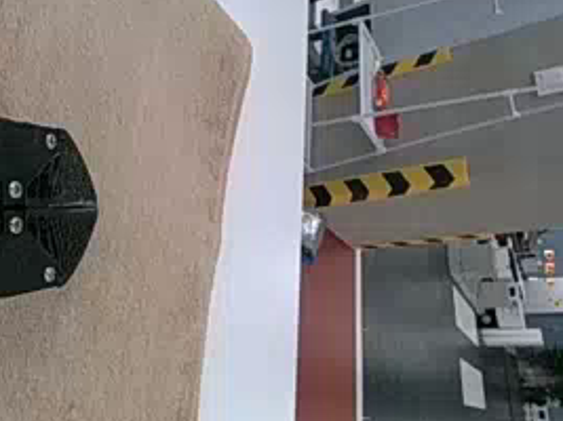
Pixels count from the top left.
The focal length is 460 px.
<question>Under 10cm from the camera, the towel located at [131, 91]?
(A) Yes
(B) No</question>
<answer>B</answer>
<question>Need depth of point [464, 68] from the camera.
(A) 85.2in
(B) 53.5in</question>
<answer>A</answer>
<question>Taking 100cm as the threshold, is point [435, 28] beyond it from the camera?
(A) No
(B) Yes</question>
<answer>B</answer>
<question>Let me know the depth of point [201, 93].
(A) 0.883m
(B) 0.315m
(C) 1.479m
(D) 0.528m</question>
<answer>B</answer>
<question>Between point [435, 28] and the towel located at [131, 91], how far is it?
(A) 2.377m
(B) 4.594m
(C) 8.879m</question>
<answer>A</answer>
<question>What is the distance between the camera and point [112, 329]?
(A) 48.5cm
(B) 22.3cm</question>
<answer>B</answer>
